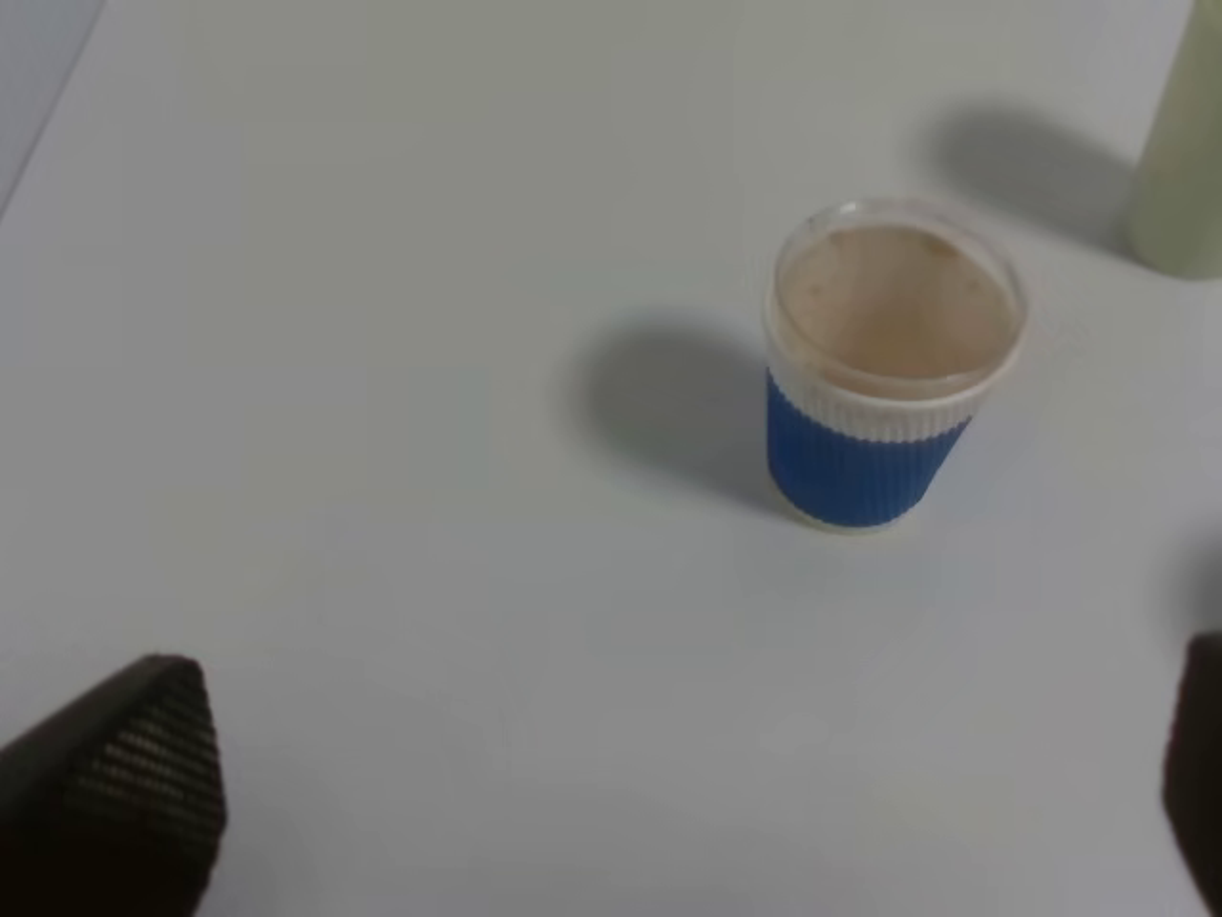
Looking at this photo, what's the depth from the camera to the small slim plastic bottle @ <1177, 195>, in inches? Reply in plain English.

From where the picture was taken, the small slim plastic bottle @ <1177, 195> is about 17.6 in away.

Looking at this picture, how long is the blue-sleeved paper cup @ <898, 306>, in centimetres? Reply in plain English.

From one end to the other, the blue-sleeved paper cup @ <898, 306> is roughly 10.8 cm.

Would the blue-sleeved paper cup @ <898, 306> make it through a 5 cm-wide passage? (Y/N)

N.

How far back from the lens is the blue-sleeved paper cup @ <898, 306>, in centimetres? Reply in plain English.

From where the picture was taken, the blue-sleeved paper cup @ <898, 306> is about 35.8 cm away.

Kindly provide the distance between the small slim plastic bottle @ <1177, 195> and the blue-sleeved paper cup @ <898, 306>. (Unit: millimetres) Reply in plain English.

The real-world distance between the small slim plastic bottle @ <1177, 195> and the blue-sleeved paper cup @ <898, 306> is approximately 163 mm.

